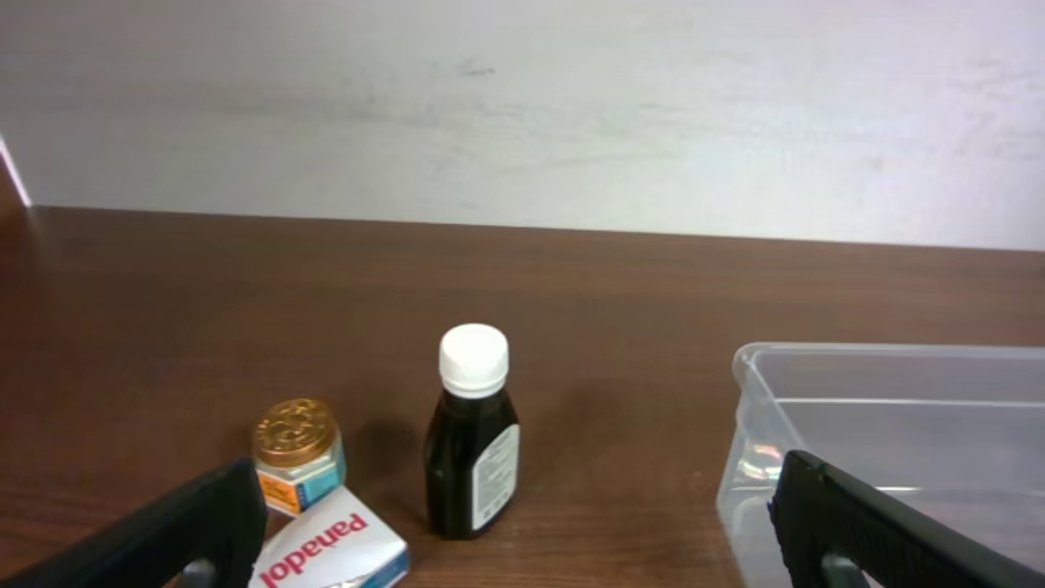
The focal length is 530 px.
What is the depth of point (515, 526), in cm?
28.0
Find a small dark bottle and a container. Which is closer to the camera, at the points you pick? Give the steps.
Small dark bottle: at (474, 430), depth ≈ 23.5 cm
Container: at (916, 415), depth ≈ 28.3 cm
Comparison: 23.5 < 28.3
Answer: small dark bottle
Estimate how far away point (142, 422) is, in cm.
32.8
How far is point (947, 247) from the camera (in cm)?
64.5
